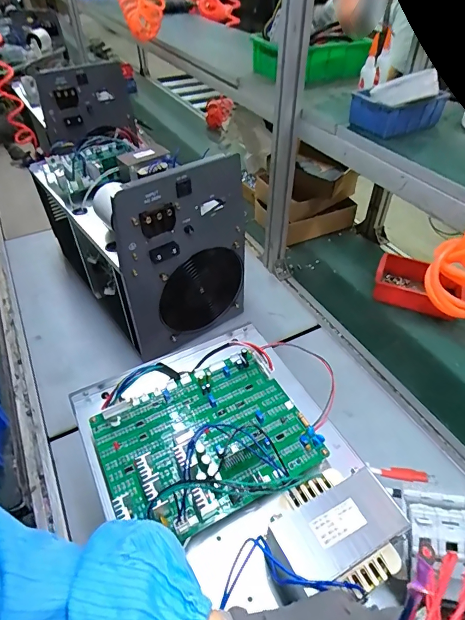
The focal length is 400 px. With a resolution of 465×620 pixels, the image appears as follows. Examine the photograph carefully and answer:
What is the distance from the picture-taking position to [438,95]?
656 millimetres

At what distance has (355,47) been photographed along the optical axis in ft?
2.783

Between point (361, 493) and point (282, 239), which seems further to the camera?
point (282, 239)

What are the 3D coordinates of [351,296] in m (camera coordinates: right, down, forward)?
(0.286, -0.032, 0.961)

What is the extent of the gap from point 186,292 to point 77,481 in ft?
1.237

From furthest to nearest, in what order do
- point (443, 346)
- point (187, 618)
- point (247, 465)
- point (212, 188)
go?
1. point (443, 346)
2. point (212, 188)
3. point (247, 465)
4. point (187, 618)

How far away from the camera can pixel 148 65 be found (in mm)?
2142

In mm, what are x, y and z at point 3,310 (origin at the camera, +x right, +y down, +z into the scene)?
(-517, 1, 898)

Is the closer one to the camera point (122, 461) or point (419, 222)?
point (122, 461)

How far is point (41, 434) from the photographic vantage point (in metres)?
0.708

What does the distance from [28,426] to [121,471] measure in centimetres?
40.8

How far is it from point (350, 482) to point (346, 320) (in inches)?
24.73

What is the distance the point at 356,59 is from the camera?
0.861m

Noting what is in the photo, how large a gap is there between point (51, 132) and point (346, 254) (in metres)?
0.881

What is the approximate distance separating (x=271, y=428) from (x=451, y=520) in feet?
0.600

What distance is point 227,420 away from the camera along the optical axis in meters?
0.440

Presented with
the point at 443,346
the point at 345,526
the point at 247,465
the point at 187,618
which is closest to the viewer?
the point at 187,618

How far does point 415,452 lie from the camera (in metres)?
0.694

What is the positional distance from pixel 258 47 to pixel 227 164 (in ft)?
1.460

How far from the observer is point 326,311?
0.949 meters

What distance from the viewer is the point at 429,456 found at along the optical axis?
689mm

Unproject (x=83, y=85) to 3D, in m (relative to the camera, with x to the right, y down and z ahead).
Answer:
(-0.378, -0.569, 1.009)

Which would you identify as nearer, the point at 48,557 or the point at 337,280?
the point at 48,557
